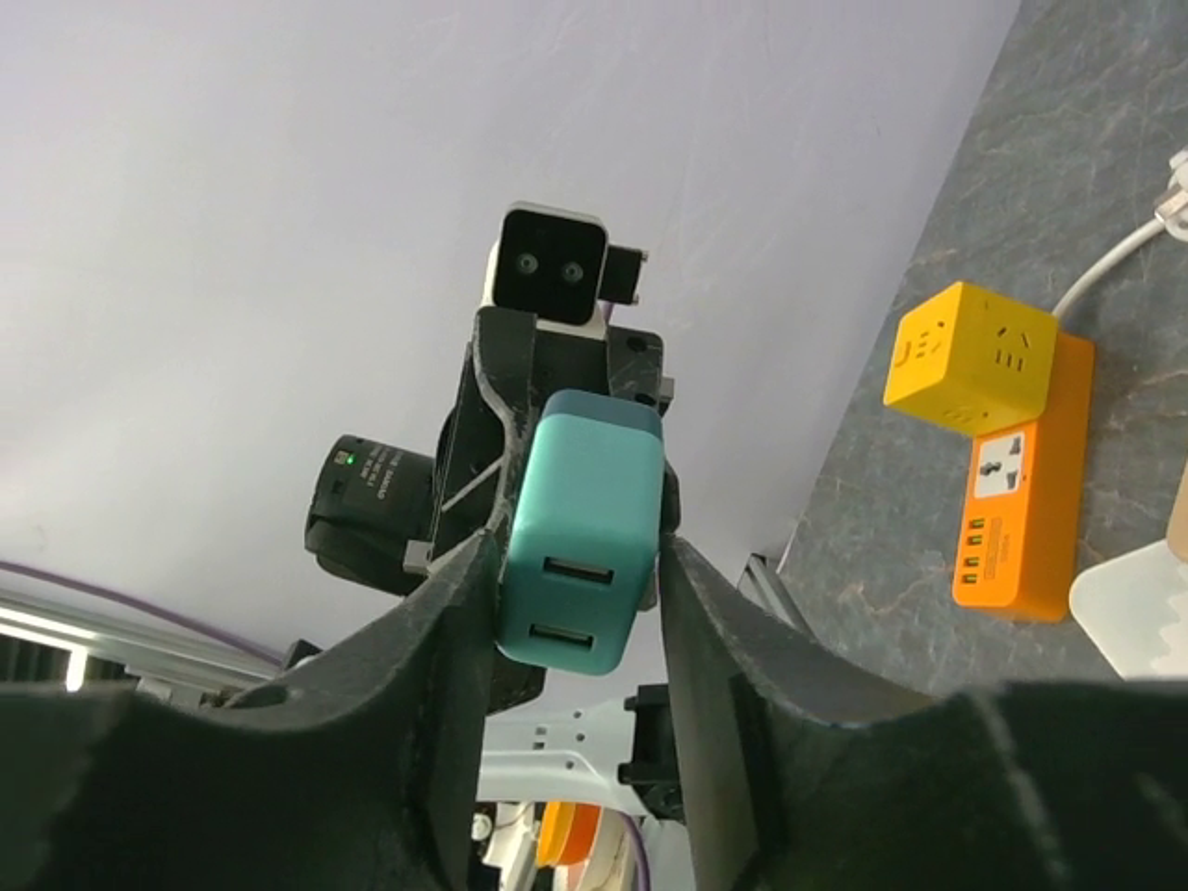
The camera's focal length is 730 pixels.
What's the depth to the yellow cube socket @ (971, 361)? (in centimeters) Roughly 36.9 cm
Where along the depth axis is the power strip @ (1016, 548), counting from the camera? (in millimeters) Roughly 366 mm
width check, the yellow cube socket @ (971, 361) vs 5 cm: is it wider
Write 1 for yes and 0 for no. 1
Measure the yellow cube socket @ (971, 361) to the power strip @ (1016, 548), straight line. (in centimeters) Roughly 9.8 cm
